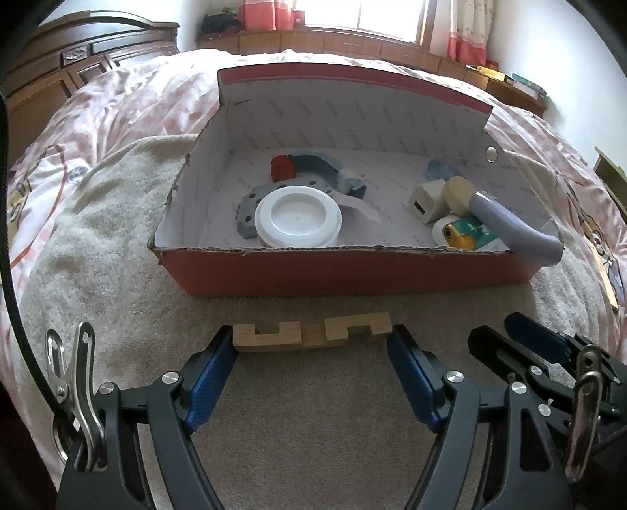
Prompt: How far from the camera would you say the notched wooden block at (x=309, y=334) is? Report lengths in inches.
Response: 4.3 in

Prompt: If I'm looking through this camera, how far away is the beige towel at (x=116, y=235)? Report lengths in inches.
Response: 6.1 in

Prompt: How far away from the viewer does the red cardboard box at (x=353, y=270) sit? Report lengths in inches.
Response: 4.4 in

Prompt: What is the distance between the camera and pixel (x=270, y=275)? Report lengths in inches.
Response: 4.4 in

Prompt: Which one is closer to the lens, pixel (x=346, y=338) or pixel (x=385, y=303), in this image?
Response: Pixel (x=346, y=338)

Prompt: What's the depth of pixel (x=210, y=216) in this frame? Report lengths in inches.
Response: 6.8 in

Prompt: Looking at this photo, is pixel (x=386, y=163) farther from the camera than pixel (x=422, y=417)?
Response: Yes

